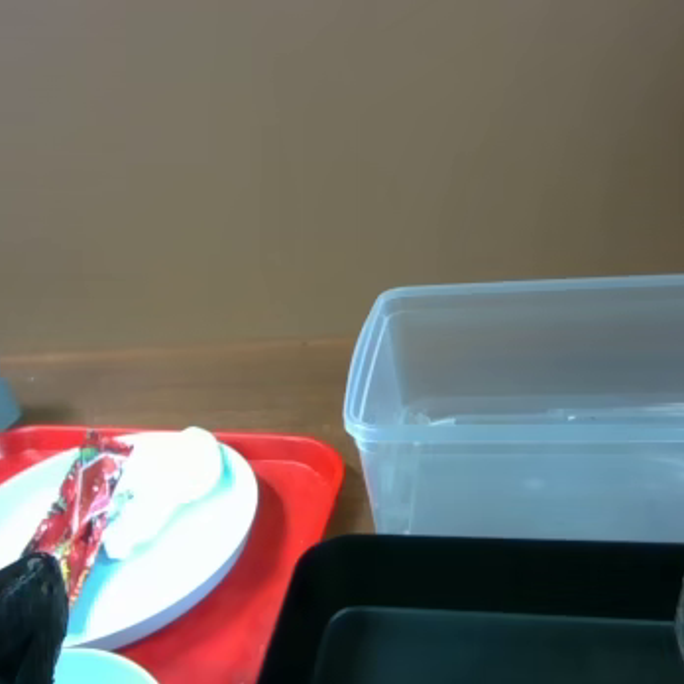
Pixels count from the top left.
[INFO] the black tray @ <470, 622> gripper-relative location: right 4.8 cm; down 17.8 cm; forward 15.7 cm
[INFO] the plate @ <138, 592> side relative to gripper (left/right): left
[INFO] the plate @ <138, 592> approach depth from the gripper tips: 18.5 cm
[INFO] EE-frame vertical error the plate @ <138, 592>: down 18.8 cm
